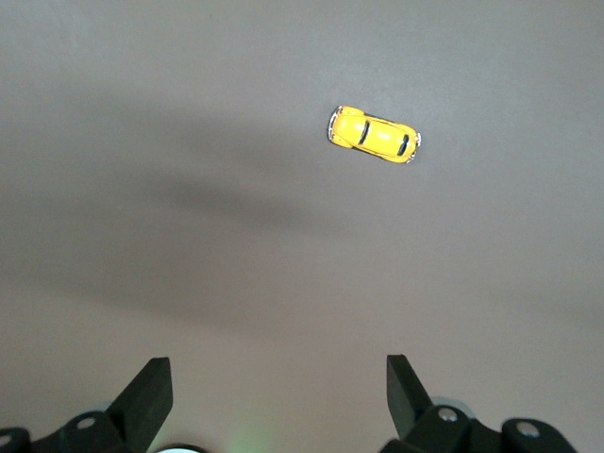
What would you say the width of the yellow beetle car is in inches? Return JSON. -> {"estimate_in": 1.7}
Give the true size of the yellow beetle car along its longest axis. Report lengths in inches. Return JSON. -> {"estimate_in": 4.3}
